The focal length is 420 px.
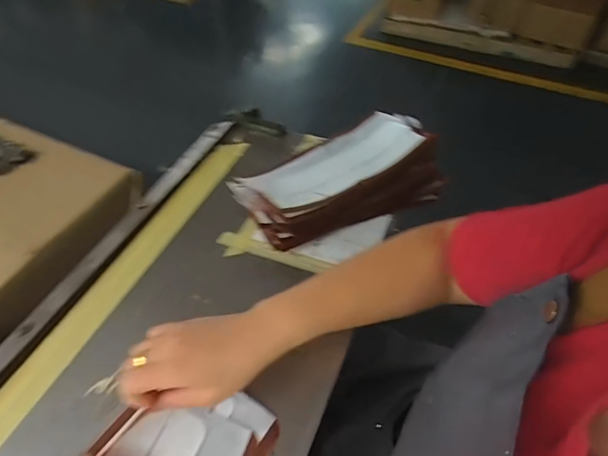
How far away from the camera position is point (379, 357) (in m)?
0.578

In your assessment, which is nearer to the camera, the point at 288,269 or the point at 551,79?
the point at 288,269

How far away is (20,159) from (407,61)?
6.736ft

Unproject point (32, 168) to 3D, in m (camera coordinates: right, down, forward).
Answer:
(-0.514, -0.114, 0.810)

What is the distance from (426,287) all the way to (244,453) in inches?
8.37

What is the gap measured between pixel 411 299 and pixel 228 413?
19.3cm

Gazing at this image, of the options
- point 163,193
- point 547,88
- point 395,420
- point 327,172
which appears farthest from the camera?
point 547,88

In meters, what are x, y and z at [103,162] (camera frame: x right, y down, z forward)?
(-0.377, -0.123, 0.802)

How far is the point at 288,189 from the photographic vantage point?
1.607 ft

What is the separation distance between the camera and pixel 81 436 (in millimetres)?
393

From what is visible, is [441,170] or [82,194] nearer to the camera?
[441,170]

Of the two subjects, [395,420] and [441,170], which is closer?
[395,420]

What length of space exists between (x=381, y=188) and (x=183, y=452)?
34.3 cm

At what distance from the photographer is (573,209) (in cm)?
28.2

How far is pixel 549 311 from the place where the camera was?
25.1cm

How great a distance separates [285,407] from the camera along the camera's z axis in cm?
37.7

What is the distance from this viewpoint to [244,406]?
377 millimetres

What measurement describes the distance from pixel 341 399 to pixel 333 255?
8.94 inches

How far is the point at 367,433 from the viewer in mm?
487

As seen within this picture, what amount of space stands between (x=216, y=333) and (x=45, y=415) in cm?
19.4

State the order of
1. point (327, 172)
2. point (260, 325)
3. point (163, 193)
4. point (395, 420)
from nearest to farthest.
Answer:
1. point (260, 325)
2. point (395, 420)
3. point (327, 172)
4. point (163, 193)

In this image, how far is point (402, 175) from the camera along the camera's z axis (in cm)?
52.1

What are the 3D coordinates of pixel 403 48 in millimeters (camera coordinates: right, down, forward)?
(587, -1054, 2451)
